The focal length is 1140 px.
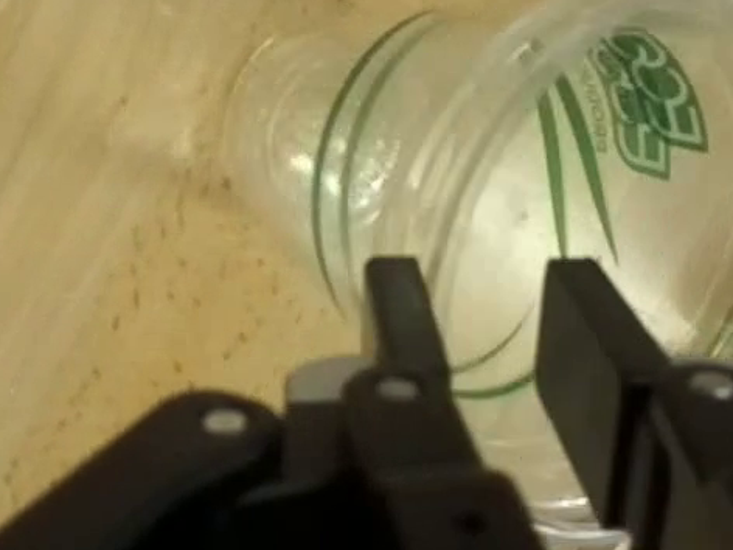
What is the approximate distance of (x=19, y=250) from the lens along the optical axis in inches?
9.95

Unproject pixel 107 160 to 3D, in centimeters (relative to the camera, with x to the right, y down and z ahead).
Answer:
(-5.9, -2.6, 25.6)

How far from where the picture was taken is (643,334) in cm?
14.8

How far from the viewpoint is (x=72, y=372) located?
0.872ft

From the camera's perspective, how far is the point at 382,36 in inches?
10.92

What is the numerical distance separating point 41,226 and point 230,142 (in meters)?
0.048

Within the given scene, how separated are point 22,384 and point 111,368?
2.1 centimetres

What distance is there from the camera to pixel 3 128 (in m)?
0.244

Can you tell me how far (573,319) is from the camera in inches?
6.07

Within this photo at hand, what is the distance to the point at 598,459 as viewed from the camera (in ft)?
0.468

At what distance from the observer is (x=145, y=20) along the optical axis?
0.251 meters

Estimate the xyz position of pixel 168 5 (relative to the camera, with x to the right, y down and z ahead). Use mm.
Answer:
(-44, -60, 252)

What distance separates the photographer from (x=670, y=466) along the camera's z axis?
118mm

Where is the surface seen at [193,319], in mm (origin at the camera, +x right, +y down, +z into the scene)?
(-42, 11, 276)

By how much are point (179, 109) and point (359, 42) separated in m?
0.047

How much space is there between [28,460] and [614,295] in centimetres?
16.3
